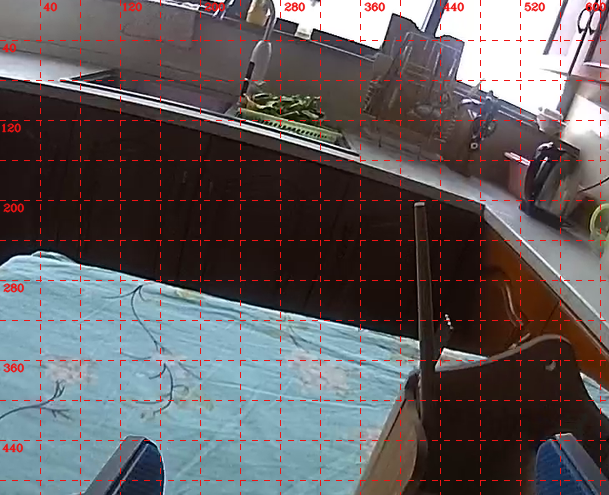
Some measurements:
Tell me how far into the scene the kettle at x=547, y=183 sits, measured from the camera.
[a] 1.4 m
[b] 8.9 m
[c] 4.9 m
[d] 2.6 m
[a] 1.4 m
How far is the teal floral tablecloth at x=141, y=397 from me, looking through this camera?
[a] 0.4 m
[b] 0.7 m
[a] 0.4 m
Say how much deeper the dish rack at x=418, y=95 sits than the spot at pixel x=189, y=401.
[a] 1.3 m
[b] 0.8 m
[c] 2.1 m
[a] 1.3 m
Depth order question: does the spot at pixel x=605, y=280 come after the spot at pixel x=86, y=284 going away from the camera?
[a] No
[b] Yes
[b] Yes
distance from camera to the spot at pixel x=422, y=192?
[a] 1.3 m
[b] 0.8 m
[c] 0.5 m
[a] 1.3 m
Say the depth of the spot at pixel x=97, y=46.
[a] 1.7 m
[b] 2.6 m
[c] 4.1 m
[a] 1.7 m
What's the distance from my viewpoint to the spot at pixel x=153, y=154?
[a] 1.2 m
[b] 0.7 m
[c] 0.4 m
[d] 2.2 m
[a] 1.2 m
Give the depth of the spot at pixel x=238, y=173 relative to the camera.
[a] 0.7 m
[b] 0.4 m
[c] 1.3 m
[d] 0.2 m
[c] 1.3 m
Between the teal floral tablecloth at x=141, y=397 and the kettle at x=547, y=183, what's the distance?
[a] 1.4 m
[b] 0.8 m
[a] 1.4 m
